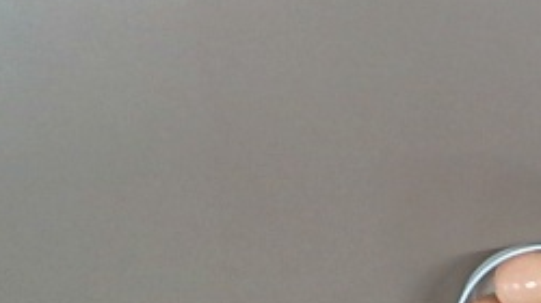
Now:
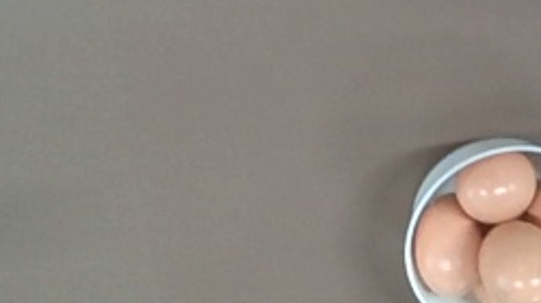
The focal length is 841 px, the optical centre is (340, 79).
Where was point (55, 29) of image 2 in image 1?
[166, 152]
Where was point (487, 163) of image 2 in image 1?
[520, 260]
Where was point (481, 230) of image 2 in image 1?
out of view
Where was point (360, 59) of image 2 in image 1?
[411, 176]
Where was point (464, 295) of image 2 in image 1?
out of view
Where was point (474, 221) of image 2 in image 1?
out of view
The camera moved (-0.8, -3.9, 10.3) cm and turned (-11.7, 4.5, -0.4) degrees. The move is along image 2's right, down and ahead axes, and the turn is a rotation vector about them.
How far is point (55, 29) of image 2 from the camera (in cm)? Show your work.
Same point in image 1: (166, 152)
Lens distortion: small
With the camera's turn undone = (166, 152) rotated by (11.7, -4.5, 0.4) degrees = (95, -22)
Shift in y = -22 - 29 = -51 px
Pixels from centre = -22 - 79 = -101 px
Depth = (focal length × move down - pixels from centre × move ahead) / shift = (841 × (-3.9) - (-101) × 10.3) / (-51) = (-3279.9 - (-1040.3)) / (-51) = -2239.6 / (-51) = 43.9 cm
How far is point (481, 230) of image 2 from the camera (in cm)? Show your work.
Same point in image 1: out of view, so can't triangulate
Estimated depth ≈ 45.8 cm
